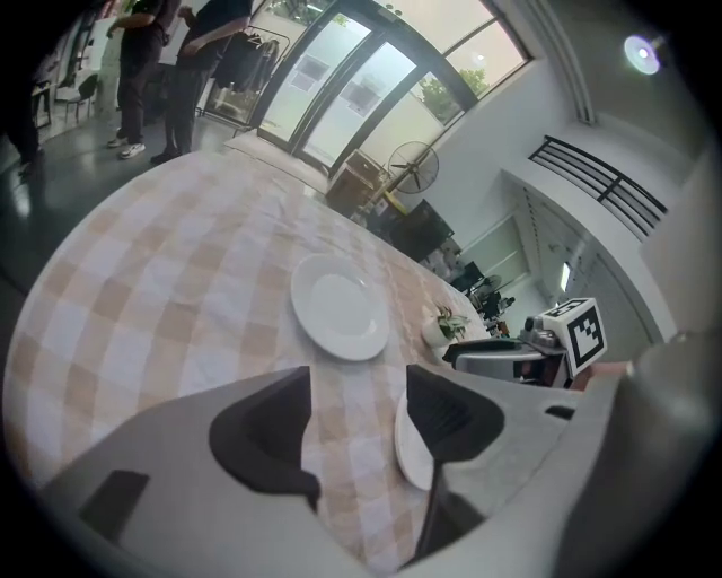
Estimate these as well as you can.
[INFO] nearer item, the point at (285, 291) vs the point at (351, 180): point at (285, 291)
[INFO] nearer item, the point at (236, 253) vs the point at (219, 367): point at (219, 367)
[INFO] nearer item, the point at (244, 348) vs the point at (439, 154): point at (244, 348)
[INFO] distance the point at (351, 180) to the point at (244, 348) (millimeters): 2345
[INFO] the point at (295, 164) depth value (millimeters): 2189
